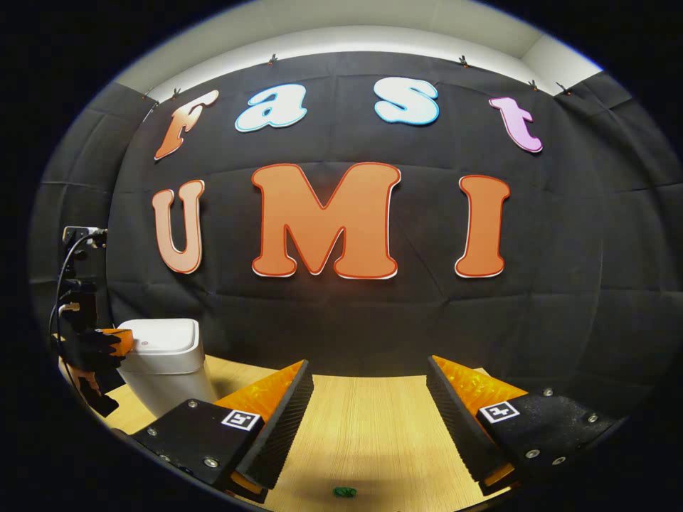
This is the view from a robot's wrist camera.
How far off is the light wood-grain desk at x=366, y=427 from whoever took this picture? No need to be exact.
Answer:
About 372 millimeters.
How much extra depth does pixel x=294, y=142 have over pixel x=415, y=422? No need to be exact.
Answer:
It's 158 millimeters farther away.
Depth of pixel x=204, y=185 from the viewer? No need to be exact.
Answer:
556 millimeters, roughly.
What's the distance from my viewpoint to pixel x=220, y=276? No need to be exact.
Answer:
Roughly 588 millimeters.
is pixel x=489, y=127 closer than 1000 millimeters to the camera
(yes/no)
Answer:
yes
Checking: how far is pixel x=376, y=106 from the light wood-grain desk at x=366, y=427? No need to be exact.
Answer:
My estimate is 876 millimeters.
